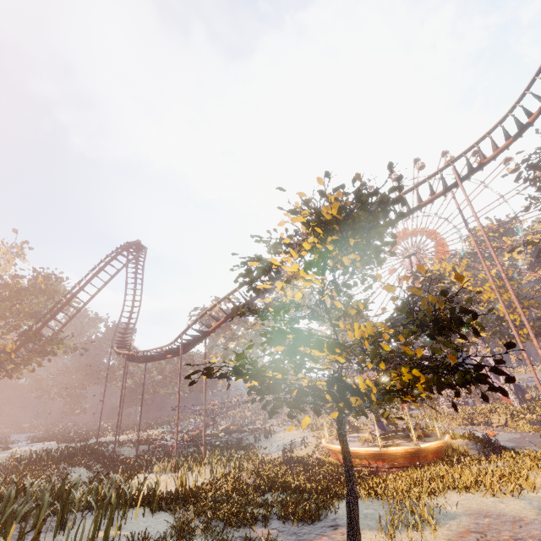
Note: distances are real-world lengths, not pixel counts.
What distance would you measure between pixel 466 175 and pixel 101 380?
8761 centimetres

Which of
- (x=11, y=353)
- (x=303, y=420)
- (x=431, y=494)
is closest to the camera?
(x=303, y=420)

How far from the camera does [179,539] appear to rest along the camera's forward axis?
6.38 metres

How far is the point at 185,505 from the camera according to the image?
950 cm

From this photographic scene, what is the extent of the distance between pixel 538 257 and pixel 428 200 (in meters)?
24.0

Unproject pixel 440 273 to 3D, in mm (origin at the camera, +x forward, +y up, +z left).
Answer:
(34875, -381, -21960)

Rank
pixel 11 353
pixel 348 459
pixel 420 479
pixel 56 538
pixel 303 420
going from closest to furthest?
1. pixel 303 420
2. pixel 348 459
3. pixel 56 538
4. pixel 420 479
5. pixel 11 353

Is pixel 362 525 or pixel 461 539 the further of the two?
pixel 362 525

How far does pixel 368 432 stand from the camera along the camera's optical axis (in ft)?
52.6

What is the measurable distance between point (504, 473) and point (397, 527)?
5.30m

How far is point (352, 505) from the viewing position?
502 centimetres

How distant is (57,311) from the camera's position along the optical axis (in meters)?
26.2

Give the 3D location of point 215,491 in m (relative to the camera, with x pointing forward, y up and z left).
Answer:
(12.52, -10.23, 2.52)

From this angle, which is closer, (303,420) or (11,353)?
(303,420)

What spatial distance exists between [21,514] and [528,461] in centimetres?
1591

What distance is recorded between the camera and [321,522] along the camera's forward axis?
7.42m

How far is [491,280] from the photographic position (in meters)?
16.5

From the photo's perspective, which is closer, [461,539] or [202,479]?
[461,539]

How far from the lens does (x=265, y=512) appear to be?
7.73 metres

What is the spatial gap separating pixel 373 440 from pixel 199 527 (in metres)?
12.1

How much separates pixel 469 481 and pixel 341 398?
9.57m

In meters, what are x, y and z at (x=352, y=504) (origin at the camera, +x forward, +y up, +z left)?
(5.02, -4.34, -1.51)

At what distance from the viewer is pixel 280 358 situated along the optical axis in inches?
179
